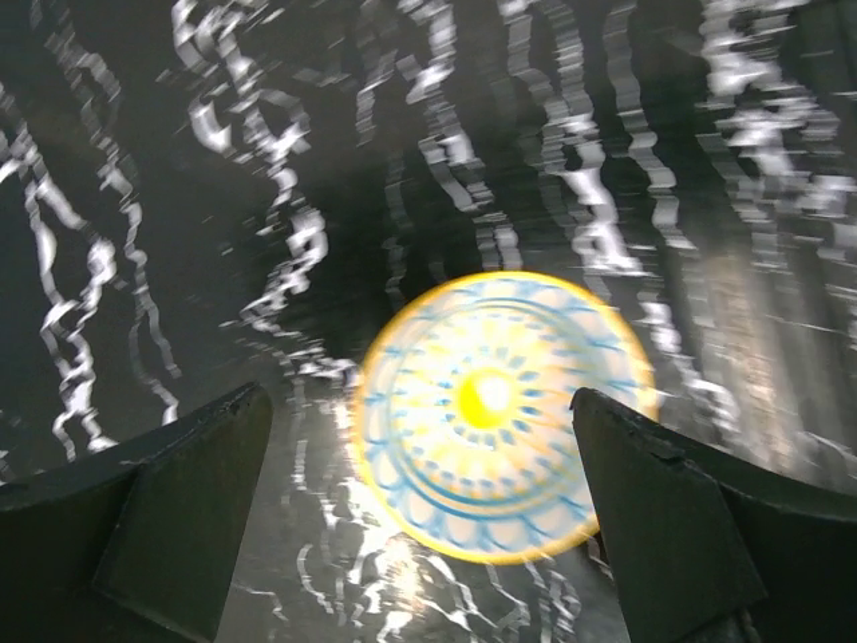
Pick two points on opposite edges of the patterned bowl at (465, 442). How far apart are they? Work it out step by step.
Physical size ≈ 12.1 cm
Opposite edges: (430, 545), (562, 282)
Size in the image = √((562 − 430)² + (545 − 282)²) = 294 px
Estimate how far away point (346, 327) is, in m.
0.27
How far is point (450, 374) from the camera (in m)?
0.25
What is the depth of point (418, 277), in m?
0.27
